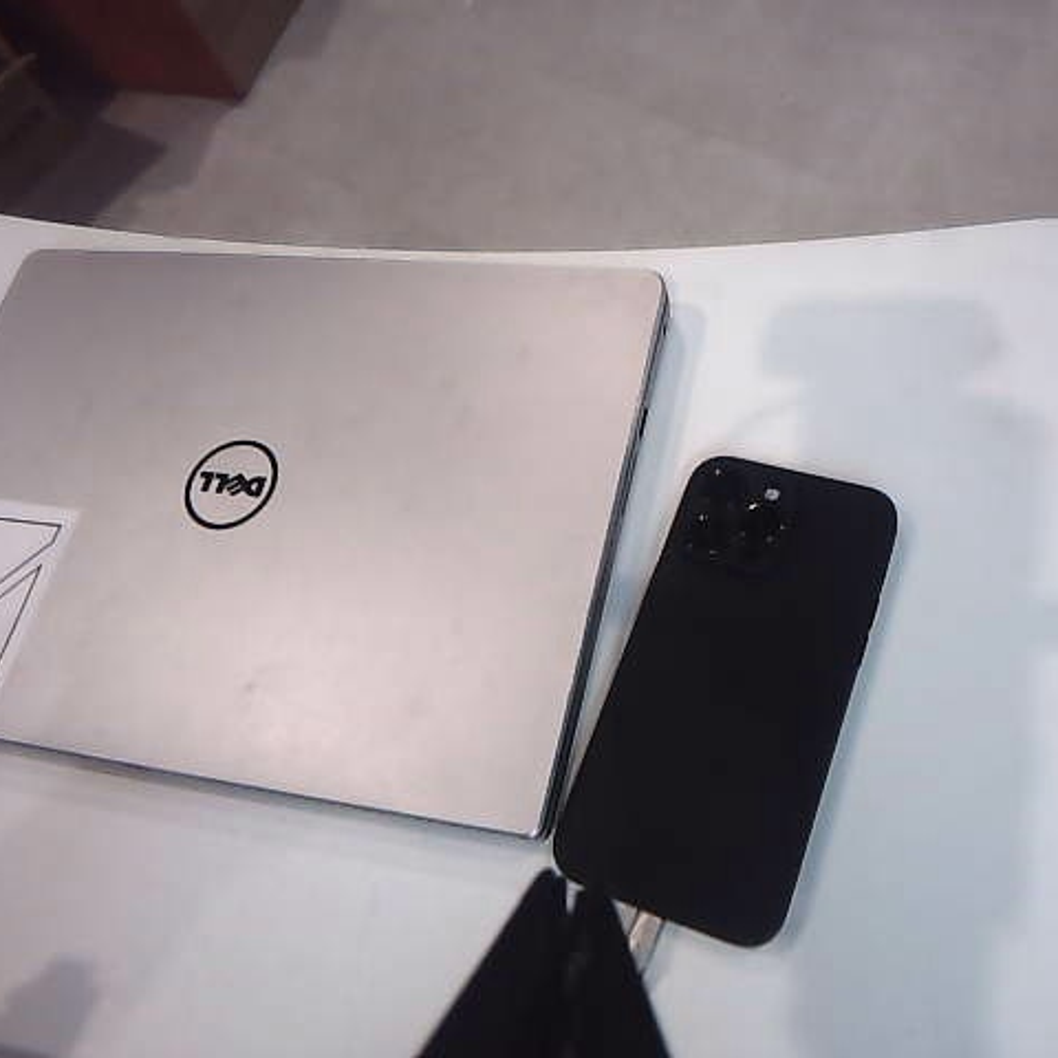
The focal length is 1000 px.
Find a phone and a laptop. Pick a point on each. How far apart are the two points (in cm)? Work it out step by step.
Phone: at (697, 783), depth ~ 33.1 cm
Laptop: at (340, 474), depth ~ 40.1 cm
Gap in the image plane ~ 17.6 cm
Depth gap = 40.1 - 33.1 = 7.0 cm
Straight-line distance = sqrt(gap in the image plane**2 + depth gap**2) = sqrt(17.6**2 + 7.0**2) = 18.9 cm
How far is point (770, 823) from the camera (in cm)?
32.4
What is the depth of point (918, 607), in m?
0.355
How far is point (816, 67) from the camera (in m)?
1.402
